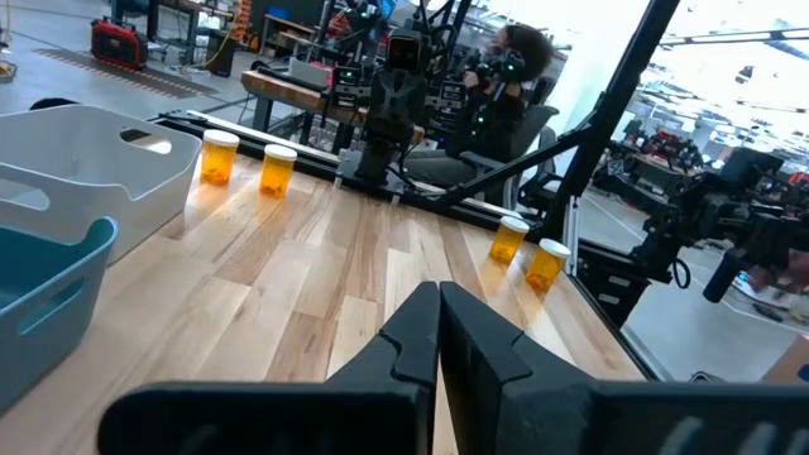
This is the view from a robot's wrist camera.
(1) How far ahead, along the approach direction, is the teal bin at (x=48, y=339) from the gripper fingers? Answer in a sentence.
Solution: To be level with the teal bin, the gripper must still advance 0.102 metres.
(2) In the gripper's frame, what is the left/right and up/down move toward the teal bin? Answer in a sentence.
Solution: For the TCP to aim directly at the teal bin, the required in-plane correction is 0.219 metres left and 0.084 metres down.
